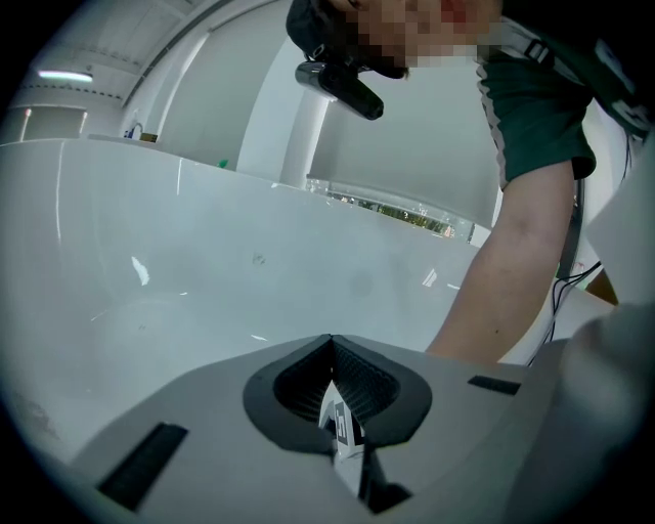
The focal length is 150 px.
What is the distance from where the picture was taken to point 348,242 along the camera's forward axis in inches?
13.90

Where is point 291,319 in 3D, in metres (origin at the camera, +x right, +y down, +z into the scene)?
(-0.095, 0.153, 0.385)

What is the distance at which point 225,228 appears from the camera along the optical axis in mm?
410

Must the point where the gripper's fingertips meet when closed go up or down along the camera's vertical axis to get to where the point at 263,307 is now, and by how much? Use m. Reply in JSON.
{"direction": "down", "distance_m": 0.072}

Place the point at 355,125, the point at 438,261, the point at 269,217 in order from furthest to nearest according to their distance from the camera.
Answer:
the point at 355,125, the point at 269,217, the point at 438,261

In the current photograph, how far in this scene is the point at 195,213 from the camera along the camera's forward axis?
1.394ft

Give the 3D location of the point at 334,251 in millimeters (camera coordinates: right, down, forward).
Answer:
(16, -25, 360)

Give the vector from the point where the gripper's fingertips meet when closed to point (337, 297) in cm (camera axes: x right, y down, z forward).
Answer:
(1.6, 3.2, 25.5)

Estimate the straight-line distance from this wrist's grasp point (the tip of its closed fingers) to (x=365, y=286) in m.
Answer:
0.257

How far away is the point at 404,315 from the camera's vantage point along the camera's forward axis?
1.116 feet

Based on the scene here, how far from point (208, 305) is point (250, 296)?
0.175 meters

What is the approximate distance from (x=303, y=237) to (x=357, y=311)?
22.3 centimetres

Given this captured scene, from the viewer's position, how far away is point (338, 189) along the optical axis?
0.599 m

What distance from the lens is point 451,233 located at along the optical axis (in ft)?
1.969

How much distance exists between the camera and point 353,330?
0.359 m

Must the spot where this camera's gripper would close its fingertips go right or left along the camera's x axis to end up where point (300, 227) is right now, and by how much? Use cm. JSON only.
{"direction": "left", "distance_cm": 7.4}

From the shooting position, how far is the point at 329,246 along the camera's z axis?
361 millimetres

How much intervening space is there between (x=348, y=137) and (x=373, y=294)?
565mm

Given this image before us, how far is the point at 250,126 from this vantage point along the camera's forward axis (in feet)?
1.326

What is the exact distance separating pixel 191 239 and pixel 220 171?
0.835ft

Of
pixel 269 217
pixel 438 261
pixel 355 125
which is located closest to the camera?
pixel 438 261

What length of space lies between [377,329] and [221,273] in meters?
0.471

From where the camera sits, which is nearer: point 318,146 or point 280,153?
point 280,153

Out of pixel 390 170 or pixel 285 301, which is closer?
pixel 285 301

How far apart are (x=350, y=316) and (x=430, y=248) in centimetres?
25.2

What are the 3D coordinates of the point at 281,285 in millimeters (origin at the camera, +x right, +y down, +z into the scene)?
(-118, 60, 388)

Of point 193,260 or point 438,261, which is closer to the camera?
point 438,261
